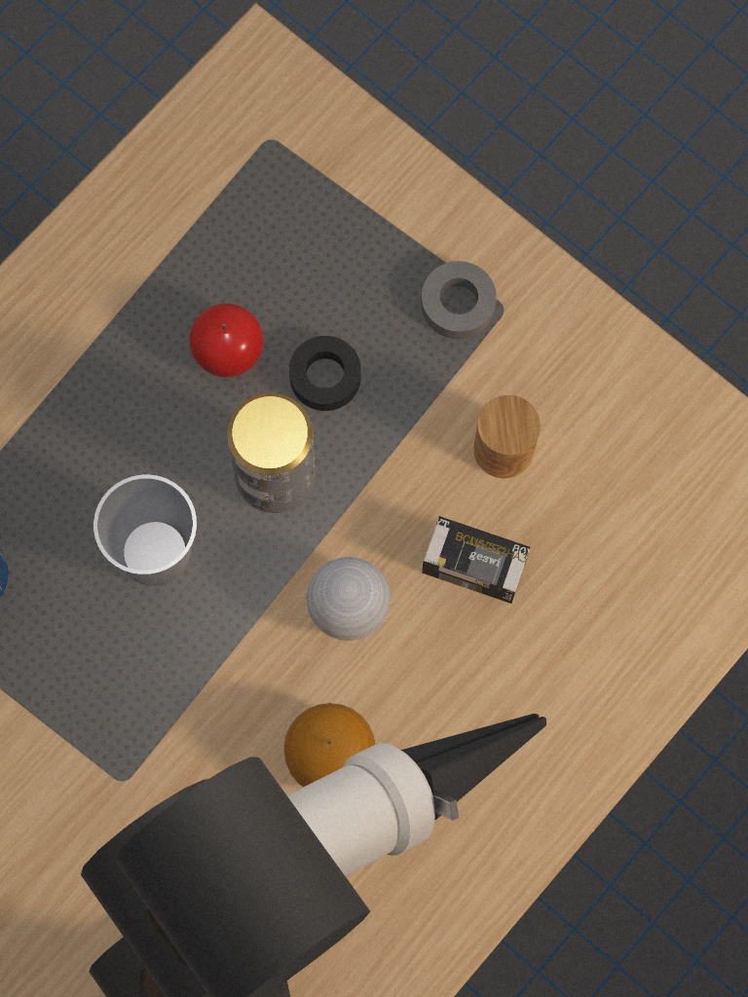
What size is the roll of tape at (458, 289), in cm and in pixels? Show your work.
Actual span ≈ 6.6 cm
Endpoints: (458, 261), (458, 338)
Span in the image = 338 - 261 = 77 px
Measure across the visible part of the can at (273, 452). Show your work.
Actual span ≈ 6.3 cm
Endpoints: (232, 459), (312, 446)
Span in the image = √((312 - 232)² + (459 - 446)²) = 81 px
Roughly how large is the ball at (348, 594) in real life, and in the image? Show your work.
Actual span ≈ 6.5 cm
Endpoints: (348, 557), (348, 640)
Span in the image = 640 - 557 = 83 px
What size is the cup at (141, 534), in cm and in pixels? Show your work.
Actual span ≈ 8.3 cm
Endpoints: (128, 576), (161, 477)
Span in the image = √((161 - 128)² + (576 - 477)²) = 104 px
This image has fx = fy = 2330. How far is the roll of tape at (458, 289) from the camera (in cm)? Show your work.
Distance from the camera = focal length × actual span / span in the image = 2330 × 6.6 / 77 = 199.7 cm
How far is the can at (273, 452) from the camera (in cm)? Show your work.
Distance from the camera = focal length × actual span / span in the image = 2330 × 6.3 / 81 = 181.2 cm
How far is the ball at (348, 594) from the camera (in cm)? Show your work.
Distance from the camera = focal length × actual span / span in the image = 2330 × 6.5 / 83 = 182.5 cm
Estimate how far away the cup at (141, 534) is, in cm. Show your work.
Distance from the camera = focal length × actual span / span in the image = 2330 × 8.3 / 104 = 186.0 cm
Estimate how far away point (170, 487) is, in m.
1.814
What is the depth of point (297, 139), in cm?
198.7
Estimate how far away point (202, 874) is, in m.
1.260
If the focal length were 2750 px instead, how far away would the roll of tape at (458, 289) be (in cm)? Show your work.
Distance from the camera = focal length × actual span / span in the image = 2750 × 6.6 / 77 = 235.7 cm
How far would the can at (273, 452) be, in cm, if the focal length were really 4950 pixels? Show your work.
Distance from the camera = focal length × actual span / span in the image = 4950 × 6.3 / 81 = 385.0 cm
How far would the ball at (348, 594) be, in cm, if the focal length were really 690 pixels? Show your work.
Distance from the camera = focal length × actual span / span in the image = 690 × 6.5 / 83 = 54.0 cm
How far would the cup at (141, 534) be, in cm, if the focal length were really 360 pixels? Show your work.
Distance from the camera = focal length × actual span / span in the image = 360 × 8.3 / 104 = 28.7 cm
